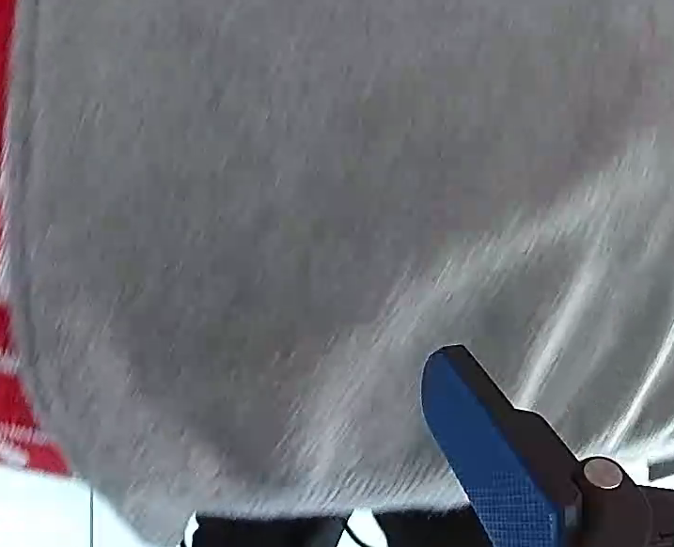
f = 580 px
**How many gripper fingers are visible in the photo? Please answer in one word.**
One

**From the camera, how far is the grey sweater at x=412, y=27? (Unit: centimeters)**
Depth: 11.7 cm.

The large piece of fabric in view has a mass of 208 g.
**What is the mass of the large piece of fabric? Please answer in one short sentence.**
The large piece of fabric has a mass of 208 g.

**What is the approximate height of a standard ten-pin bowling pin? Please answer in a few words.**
About 38 centimetres

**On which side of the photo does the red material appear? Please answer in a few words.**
On the left side

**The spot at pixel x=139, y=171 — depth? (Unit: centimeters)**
Its depth is about 11.7 cm.

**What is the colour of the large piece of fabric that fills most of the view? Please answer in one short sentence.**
The large piece of fabric is grey.

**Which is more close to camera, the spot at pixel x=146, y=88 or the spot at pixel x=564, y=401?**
That's the spot at pixel x=146, y=88.

